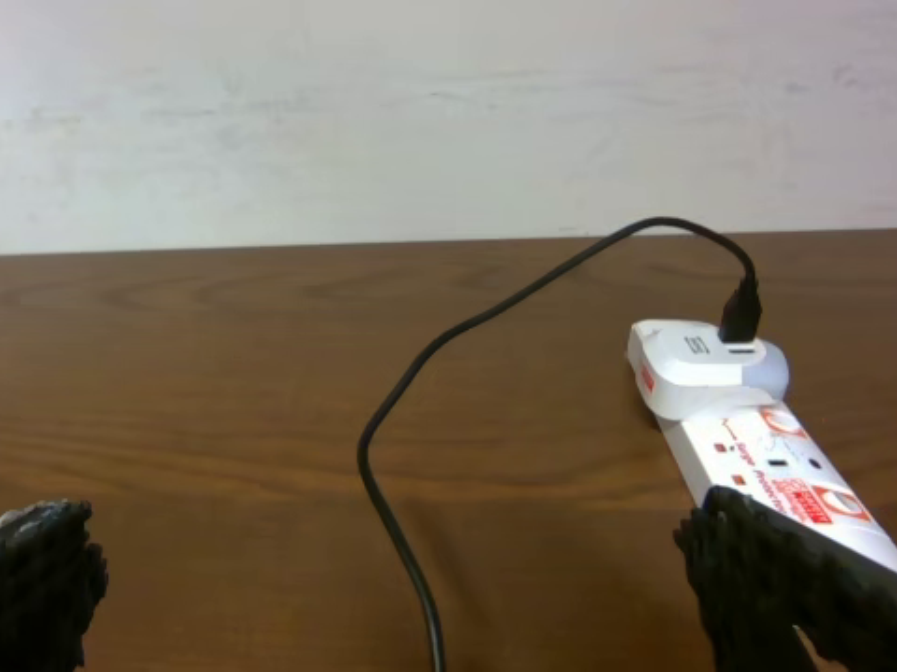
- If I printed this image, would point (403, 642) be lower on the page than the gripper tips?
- Yes.
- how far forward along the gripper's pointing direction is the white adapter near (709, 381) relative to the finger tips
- 0.197 metres.
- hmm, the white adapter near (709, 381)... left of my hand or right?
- Right.
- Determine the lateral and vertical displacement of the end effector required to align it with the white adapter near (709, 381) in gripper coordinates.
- Right by 0.169 metres, then down by 0.078 metres.
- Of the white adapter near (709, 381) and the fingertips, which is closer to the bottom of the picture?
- The fingertips.
